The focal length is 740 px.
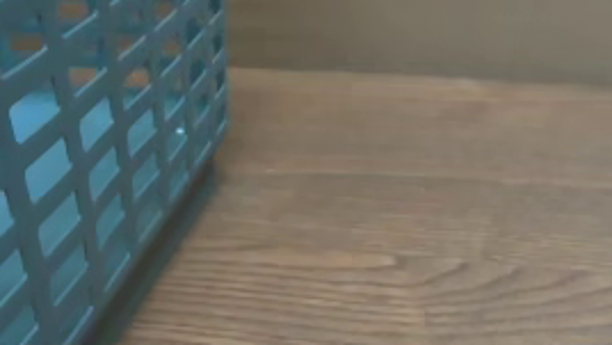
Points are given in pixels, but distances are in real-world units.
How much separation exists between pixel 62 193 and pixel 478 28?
40.1cm

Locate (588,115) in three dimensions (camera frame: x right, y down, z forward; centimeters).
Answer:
(20.7, -4.2, 52.1)

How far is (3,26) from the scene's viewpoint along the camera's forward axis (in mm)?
236

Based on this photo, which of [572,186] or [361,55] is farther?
[361,55]

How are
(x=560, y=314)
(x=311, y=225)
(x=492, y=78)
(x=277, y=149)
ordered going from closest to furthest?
(x=560, y=314) → (x=311, y=225) → (x=277, y=149) → (x=492, y=78)

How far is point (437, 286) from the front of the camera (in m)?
0.376

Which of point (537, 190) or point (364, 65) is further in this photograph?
point (364, 65)

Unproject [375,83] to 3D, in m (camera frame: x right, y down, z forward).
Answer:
(0.058, -0.072, 0.602)

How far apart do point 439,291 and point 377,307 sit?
0.033 m

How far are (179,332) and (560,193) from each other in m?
0.234

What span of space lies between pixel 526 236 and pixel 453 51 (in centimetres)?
24.2

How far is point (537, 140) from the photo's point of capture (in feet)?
1.632

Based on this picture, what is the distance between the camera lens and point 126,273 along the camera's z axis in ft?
1.115

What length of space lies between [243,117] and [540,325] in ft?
0.975

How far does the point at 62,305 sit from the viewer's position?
0.952ft

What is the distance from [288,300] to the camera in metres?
0.379

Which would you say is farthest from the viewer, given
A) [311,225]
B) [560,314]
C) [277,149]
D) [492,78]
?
[492,78]

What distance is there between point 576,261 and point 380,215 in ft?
0.383

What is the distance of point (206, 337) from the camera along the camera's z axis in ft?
1.197

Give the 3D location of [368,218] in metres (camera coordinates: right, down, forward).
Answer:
(0.038, 0.027, 0.437)

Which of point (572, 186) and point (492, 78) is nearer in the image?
point (572, 186)

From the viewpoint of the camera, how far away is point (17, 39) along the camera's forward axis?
26.4 cm

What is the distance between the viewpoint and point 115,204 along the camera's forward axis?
332mm
